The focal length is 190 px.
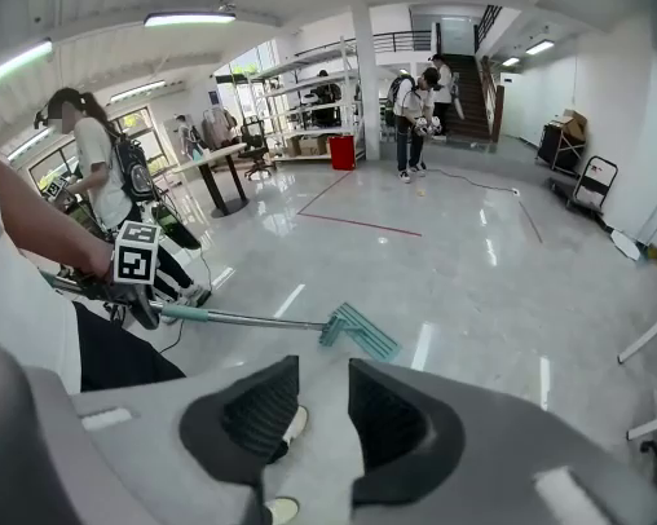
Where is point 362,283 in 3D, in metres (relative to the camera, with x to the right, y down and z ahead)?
(0.202, 0.125, 1.134)

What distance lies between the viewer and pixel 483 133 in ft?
10.402

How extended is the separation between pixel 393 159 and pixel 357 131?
730 mm

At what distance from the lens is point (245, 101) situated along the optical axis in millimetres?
4520

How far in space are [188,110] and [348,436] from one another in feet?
22.627

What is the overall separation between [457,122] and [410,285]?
179.24 inches

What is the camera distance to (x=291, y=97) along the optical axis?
3.232 metres

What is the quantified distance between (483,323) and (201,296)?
1681mm

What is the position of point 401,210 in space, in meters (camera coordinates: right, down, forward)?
(0.665, -0.477, 1.695)

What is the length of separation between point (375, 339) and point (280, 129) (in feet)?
14.449

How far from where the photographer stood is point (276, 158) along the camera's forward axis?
3418mm

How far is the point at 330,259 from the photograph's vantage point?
1.322m

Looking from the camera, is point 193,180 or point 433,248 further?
point 193,180

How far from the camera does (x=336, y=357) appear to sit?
2.733 ft

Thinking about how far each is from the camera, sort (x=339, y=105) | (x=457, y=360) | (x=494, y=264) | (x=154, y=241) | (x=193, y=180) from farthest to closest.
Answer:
(x=193, y=180) → (x=339, y=105) → (x=494, y=264) → (x=457, y=360) → (x=154, y=241)

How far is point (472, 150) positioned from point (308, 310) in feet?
10.660

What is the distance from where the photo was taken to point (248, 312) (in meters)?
1.066

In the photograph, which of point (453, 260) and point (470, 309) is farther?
point (453, 260)

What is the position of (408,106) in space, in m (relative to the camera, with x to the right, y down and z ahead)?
(0.909, -1.763, 1.796)

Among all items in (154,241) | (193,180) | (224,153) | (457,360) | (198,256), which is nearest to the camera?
(154,241)

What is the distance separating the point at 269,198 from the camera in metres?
2.263

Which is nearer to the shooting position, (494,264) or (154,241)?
(154,241)

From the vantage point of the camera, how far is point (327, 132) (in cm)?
273.2
